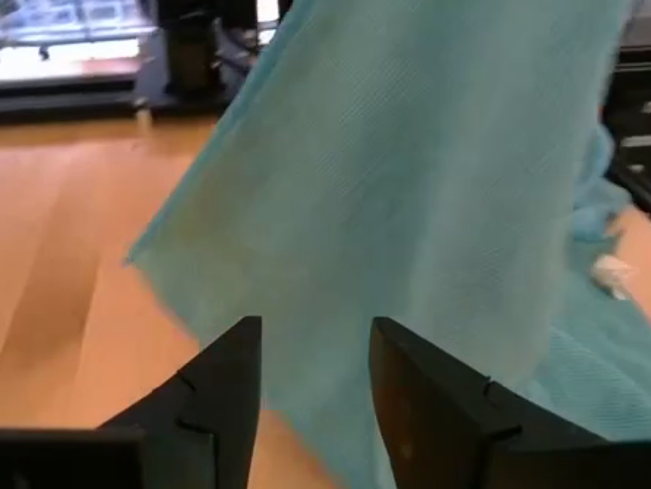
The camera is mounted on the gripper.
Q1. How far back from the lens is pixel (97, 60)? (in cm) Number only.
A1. 55.6

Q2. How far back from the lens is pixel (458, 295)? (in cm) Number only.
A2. 20.8

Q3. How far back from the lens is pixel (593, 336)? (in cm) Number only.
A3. 29.6

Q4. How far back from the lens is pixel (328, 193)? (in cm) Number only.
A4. 18.2

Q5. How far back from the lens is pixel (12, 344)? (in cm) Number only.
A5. 26.5

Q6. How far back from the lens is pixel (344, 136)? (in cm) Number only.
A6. 17.5

